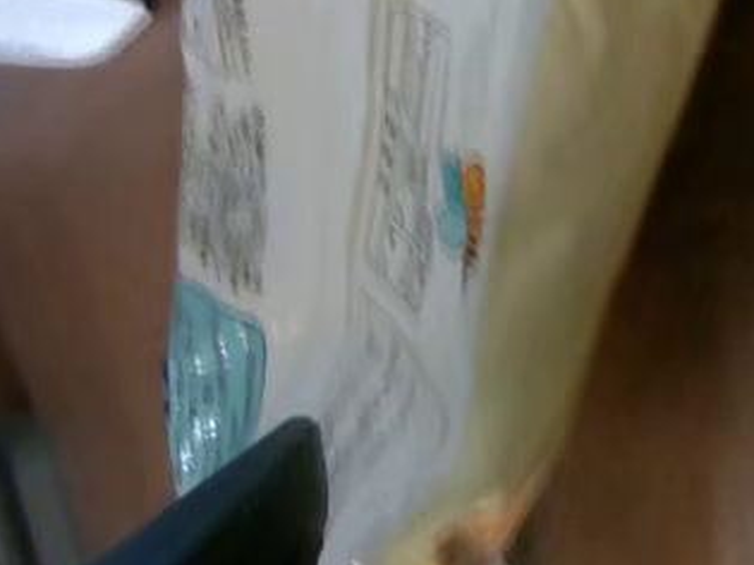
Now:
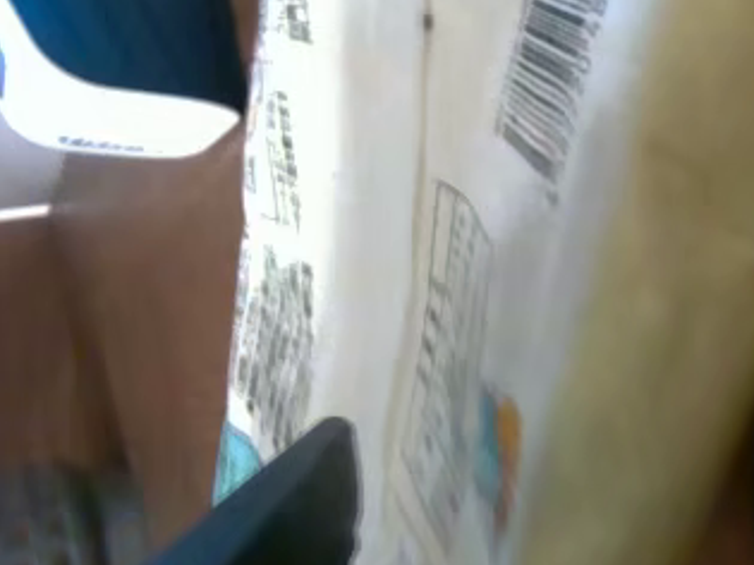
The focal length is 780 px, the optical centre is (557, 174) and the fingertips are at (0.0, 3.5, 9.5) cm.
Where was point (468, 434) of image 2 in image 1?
[432, 207]
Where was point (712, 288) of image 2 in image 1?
[639, 26]
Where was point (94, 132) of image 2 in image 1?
out of view
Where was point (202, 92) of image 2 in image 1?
out of view
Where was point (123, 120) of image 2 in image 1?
[18, 15]
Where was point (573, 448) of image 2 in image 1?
[532, 174]
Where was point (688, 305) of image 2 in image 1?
[620, 39]
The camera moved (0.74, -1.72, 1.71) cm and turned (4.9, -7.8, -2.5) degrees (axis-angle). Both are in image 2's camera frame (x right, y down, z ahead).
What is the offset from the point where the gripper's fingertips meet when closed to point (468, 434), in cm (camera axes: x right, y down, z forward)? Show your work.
Same point in image 1: (432, 207)
Lens distortion: small
Without the rotation = (432, 207) rotated by (-4.9, 7.8, 2.5) degrees = (536, 270)
Disparity in y = 270 - 434 = -164 px
Pixels from centre = 270 - 174 = 96 px
Depth = (focal length × move down - pixels from centre × move ahead) / disparity = (780 × (-1.72) - 96 × 1.71) / (-164) = (-1341.6 - 164.16) / (-164) = -1505.76 / (-164) = 9.2 cm
Right of the camera = (x - centre x) × depth / focal length = (468 - 557) × 9.2 / 780 = -1.0 cm
Down from the camera = (y - centre y) × depth / focal length = (434 - 174) × 9.2 / 780 = 3.1 cm
Offset = (right, down, depth) - fingertips = (-1.0, 3.1, 9.2) - (0.0, 3.5, 9.5) = (-1.0, -0.4, -0.3) cm
Between the fingers? yes
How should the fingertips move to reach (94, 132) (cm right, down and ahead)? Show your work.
Same point in image 1: out of view, so can't triangulate
Depth by eye ≈ 24.7 cm
Right of the camera = (x - centre x) × depth / focal length = (94 - 557) × 24.7 / 780 = -14.7 cm
Down from the camera = (y - centre y) × depth / focal length = (132 - 174) × 24.7 / 780 = -1.3 cm
Offset = (right, down, depth) - fingertips = (-14.7, -1.3, 24.7) - (0.0, 3.5, 9.5) = (-14.7, -4.8, 15.2) cm
Between the fingers? no
